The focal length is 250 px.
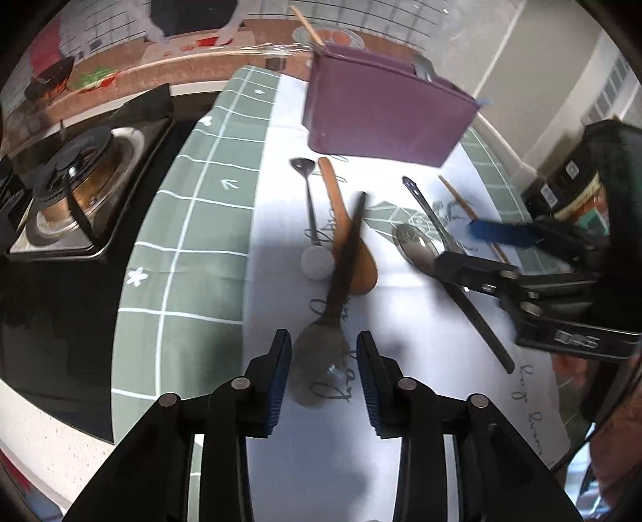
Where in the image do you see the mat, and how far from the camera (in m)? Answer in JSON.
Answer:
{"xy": [281, 241], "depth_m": 0.175}

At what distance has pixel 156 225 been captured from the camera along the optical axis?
0.144 meters

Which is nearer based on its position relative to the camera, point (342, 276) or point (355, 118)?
point (342, 276)

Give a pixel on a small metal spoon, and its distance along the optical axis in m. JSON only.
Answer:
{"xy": [307, 189], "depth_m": 0.206}

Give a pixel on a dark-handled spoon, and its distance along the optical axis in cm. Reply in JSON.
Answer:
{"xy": [321, 366], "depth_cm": 14.0}

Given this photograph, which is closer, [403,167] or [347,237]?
[347,237]

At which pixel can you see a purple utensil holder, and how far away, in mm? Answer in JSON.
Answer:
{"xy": [385, 117], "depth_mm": 200}

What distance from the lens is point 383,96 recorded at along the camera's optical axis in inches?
7.01

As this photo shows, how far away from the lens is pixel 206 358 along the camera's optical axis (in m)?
0.121

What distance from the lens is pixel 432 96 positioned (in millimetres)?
177

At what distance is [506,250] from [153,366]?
34.5cm

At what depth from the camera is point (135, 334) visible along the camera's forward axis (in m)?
0.106

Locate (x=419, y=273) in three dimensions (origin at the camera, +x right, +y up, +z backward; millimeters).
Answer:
(78, -2, -188)

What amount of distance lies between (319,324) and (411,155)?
8.67 inches

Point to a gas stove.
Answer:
(76,181)

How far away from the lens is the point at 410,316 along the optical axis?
16.8cm

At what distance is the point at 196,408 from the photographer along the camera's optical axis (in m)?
0.062

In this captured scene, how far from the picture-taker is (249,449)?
0.109 metres

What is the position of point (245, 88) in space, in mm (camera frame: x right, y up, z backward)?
(-105, 251, -258)

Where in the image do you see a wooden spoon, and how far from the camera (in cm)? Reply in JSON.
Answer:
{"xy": [364, 271], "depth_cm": 17.2}

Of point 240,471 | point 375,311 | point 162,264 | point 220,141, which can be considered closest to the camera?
point 240,471

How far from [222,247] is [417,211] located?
178mm

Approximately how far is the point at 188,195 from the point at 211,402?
0.161 m
